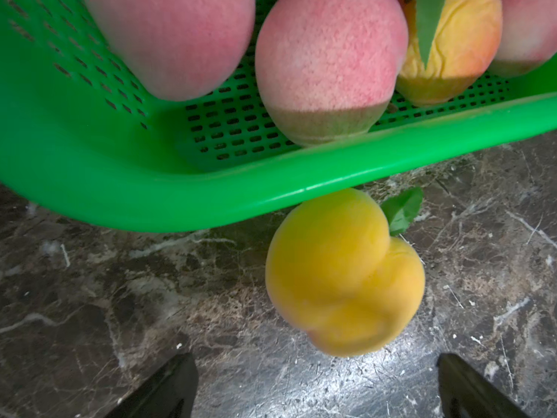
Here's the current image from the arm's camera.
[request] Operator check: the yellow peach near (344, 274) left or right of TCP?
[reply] right
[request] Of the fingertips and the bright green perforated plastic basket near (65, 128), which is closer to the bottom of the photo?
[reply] the fingertips
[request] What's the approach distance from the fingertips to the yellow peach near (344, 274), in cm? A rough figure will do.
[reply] ~2 cm
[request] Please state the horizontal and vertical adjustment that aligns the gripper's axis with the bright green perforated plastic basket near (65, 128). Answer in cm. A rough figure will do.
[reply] 8 cm left, 8 cm up
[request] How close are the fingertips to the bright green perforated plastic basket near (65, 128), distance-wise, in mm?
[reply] ~115 mm
